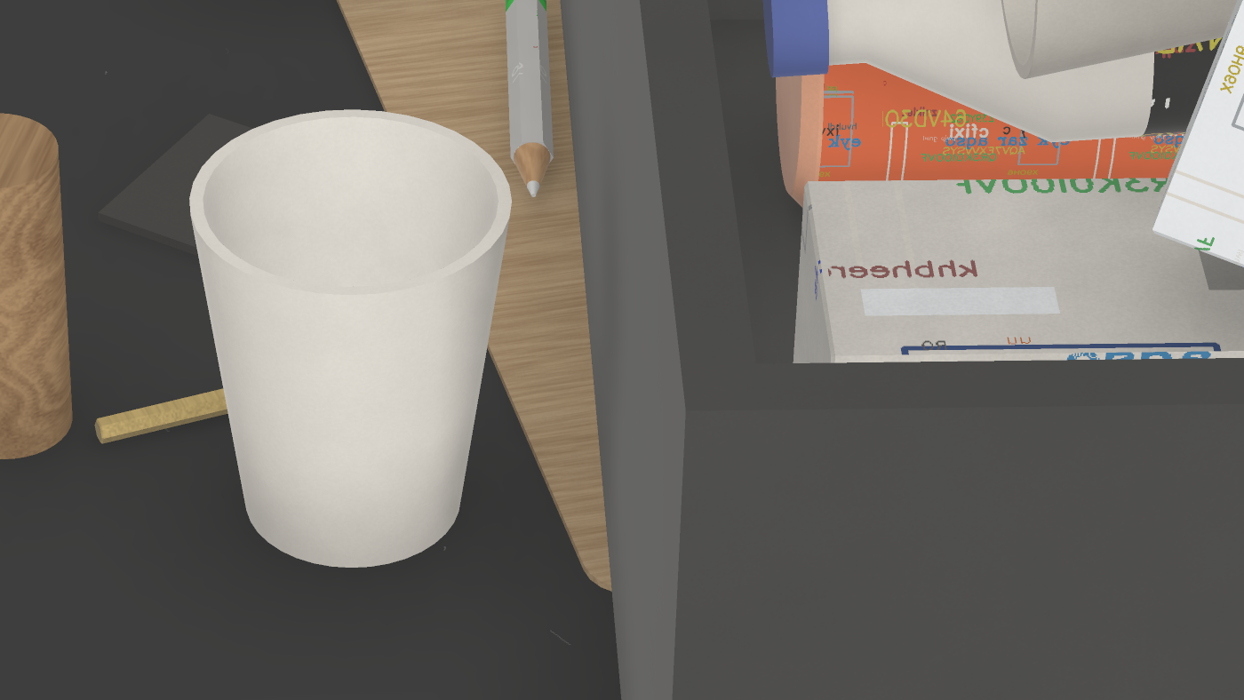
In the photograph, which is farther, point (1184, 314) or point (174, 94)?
point (174, 94)

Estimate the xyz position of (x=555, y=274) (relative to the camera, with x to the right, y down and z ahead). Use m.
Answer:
(-0.016, -0.019, 1.159)

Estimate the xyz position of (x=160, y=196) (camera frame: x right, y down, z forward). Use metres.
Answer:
(-0.117, -0.039, 1.180)

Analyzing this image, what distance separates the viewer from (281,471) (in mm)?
1053

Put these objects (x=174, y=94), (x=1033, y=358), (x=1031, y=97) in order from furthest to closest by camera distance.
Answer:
(x=174, y=94)
(x=1031, y=97)
(x=1033, y=358)

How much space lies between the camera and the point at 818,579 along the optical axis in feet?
2.83

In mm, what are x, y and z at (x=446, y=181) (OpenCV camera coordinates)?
(-40, -38, 1063)

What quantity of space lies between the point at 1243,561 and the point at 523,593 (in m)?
0.24

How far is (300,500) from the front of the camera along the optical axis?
1056mm

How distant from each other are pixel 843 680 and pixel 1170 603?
0.207 ft

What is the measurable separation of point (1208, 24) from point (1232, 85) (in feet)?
0.22

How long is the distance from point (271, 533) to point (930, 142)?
0.19m

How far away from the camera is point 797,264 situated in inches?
45.69

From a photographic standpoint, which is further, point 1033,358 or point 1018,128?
point 1018,128

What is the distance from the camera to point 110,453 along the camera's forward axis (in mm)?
1100

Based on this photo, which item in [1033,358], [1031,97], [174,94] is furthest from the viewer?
[174,94]

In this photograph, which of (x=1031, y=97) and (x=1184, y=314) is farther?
(x=1031, y=97)

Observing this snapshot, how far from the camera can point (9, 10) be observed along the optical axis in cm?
125.1

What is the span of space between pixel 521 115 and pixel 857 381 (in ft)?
1.19

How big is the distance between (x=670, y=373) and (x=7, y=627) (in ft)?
0.77

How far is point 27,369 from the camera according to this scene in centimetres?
108.3

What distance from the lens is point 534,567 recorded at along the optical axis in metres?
1.07

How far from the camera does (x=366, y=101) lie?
48.08 inches
